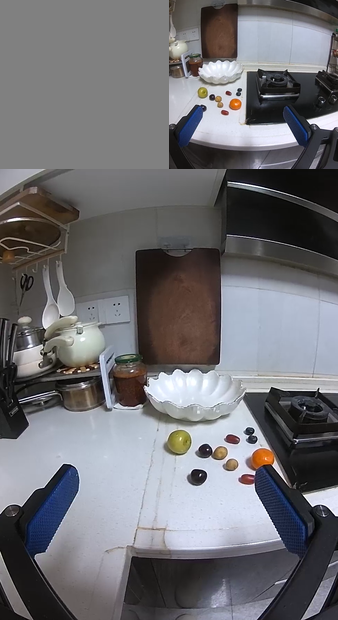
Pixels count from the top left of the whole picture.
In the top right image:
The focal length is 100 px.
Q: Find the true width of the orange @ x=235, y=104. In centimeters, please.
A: 4.6 centimeters
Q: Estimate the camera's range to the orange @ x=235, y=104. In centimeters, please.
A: 35.1 centimeters
